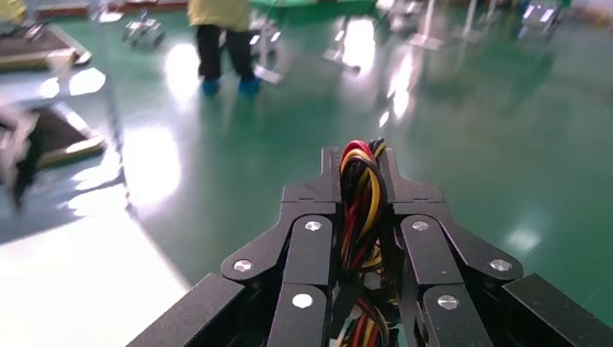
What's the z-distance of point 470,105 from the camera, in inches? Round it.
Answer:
127 in
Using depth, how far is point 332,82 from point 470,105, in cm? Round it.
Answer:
103 cm
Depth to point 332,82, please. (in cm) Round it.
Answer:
360 cm
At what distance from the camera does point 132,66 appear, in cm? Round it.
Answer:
400 cm
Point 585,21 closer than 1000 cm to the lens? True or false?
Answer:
True
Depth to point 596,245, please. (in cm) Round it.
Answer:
197 cm
